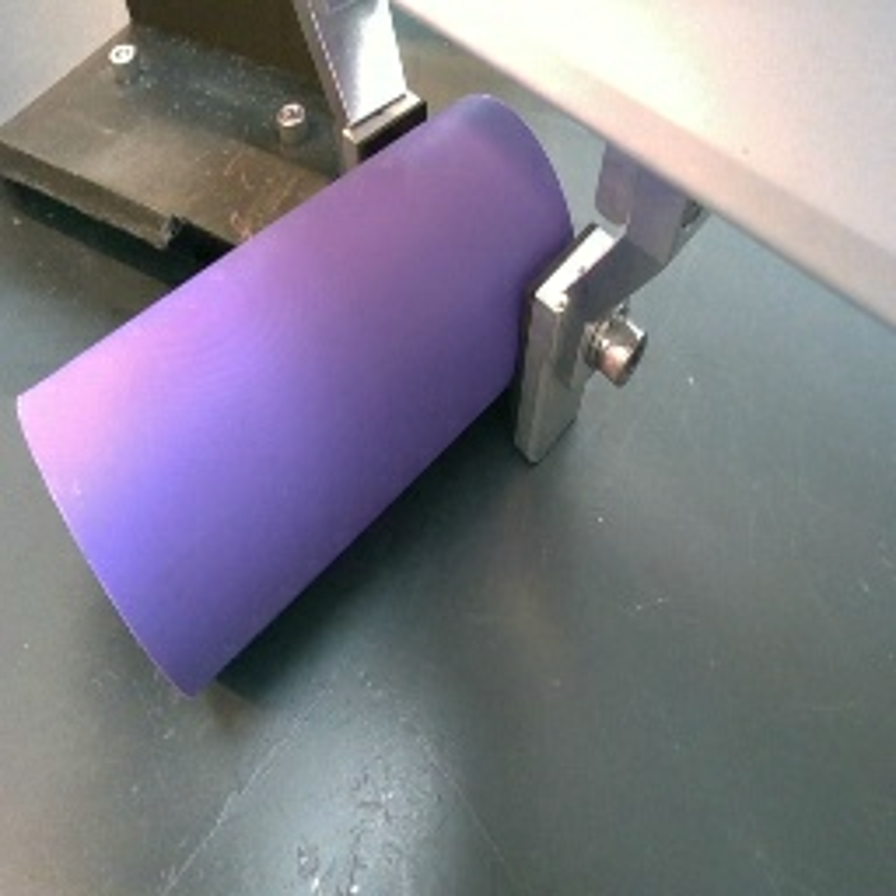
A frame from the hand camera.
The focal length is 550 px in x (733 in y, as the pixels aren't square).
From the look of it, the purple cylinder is 9 cm from the camera.
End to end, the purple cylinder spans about 10 cm.
